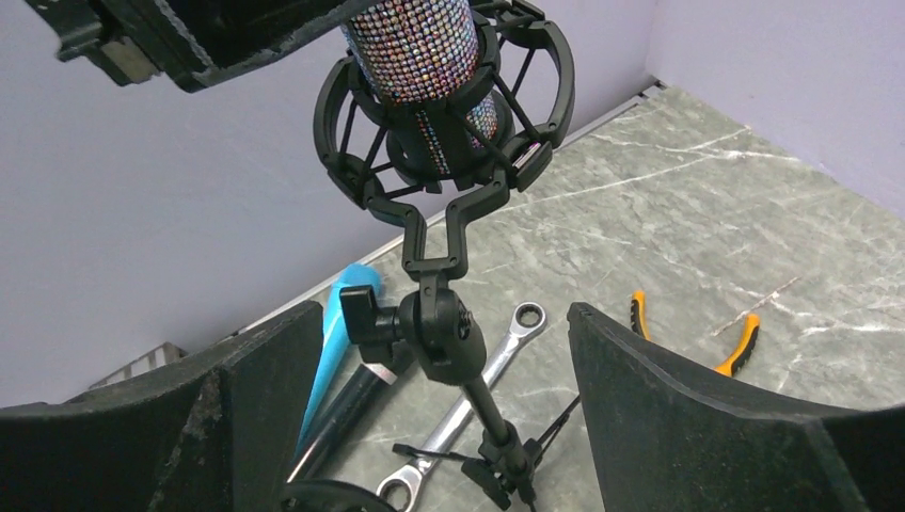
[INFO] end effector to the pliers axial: 9.9 centimetres
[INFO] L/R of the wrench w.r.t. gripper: left
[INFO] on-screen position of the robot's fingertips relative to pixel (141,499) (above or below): above
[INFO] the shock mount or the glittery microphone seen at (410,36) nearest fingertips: the shock mount
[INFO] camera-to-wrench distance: 39.3 centimetres
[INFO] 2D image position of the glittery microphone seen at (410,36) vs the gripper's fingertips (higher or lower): higher
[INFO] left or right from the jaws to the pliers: right
